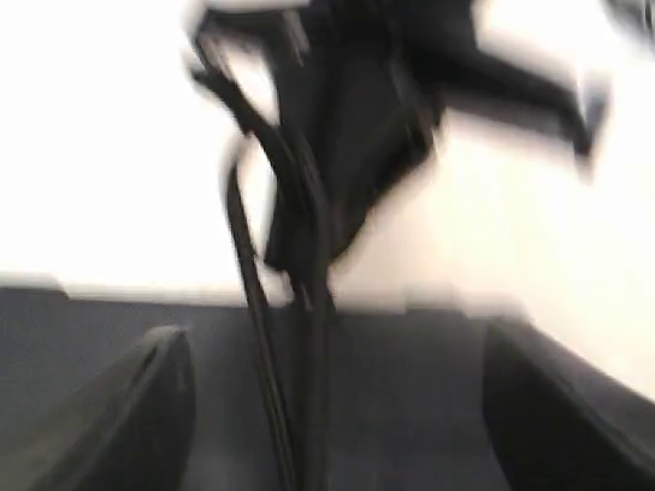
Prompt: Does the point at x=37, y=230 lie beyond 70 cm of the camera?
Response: No

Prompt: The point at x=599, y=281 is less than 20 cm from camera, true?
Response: No

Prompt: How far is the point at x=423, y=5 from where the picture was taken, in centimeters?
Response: ~19.3 cm

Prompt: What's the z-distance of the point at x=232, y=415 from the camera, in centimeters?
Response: ~21.7 cm

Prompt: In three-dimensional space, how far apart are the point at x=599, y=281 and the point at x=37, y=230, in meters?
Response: ~0.331 m

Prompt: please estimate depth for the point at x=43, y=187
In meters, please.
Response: ~0.342 m

